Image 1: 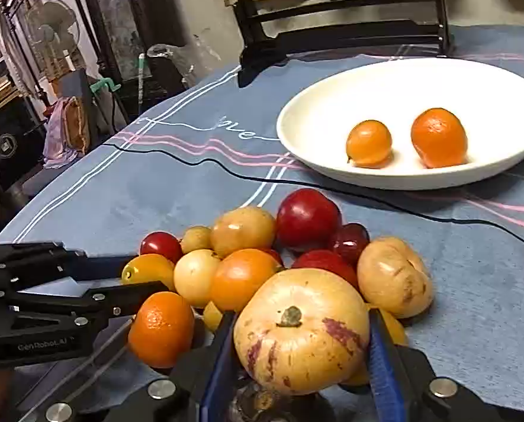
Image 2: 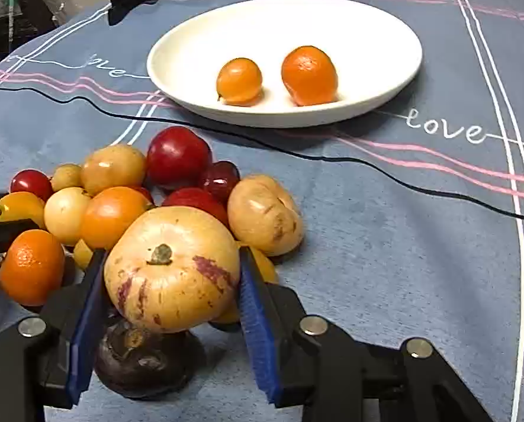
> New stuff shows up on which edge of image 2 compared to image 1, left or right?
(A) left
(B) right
B
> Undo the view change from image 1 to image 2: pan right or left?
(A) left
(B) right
A
